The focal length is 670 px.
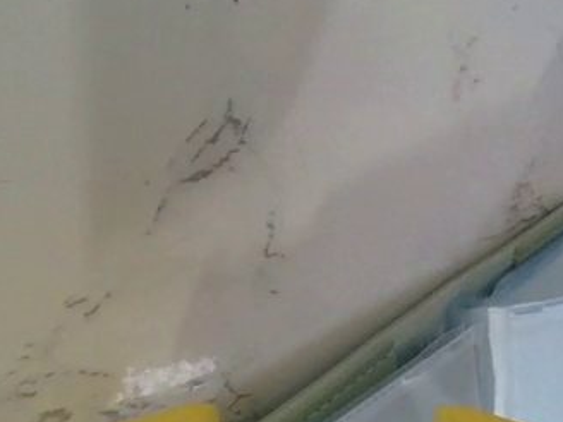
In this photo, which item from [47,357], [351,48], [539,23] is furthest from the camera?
[539,23]

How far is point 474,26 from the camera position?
0.128m

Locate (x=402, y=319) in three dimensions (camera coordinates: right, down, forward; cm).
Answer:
(2.4, 2.1, 13.1)

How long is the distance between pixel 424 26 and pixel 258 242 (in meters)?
0.049

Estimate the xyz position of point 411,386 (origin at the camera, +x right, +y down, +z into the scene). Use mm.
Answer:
(25, 34, 128)

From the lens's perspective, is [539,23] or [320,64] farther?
[539,23]

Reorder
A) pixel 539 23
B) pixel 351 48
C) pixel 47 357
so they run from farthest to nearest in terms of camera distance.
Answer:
pixel 539 23
pixel 351 48
pixel 47 357

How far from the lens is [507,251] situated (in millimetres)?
149

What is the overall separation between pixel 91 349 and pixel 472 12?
9.1 cm

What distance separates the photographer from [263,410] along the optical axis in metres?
0.117

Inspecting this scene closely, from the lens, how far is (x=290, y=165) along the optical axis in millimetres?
108

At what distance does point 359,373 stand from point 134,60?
0.071 metres

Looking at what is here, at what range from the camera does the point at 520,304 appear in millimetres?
140

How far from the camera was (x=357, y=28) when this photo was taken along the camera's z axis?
4.32 inches

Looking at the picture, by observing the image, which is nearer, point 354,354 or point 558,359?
point 354,354

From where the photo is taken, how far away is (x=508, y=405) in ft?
0.480

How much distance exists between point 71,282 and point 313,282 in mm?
44

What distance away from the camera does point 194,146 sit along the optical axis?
96mm

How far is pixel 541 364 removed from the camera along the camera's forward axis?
145mm

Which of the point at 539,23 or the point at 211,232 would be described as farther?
the point at 539,23

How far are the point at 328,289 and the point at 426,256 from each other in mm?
27

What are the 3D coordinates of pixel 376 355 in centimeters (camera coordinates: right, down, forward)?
(1.8, 2.7, 12.5)

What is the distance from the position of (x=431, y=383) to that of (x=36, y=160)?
0.287ft
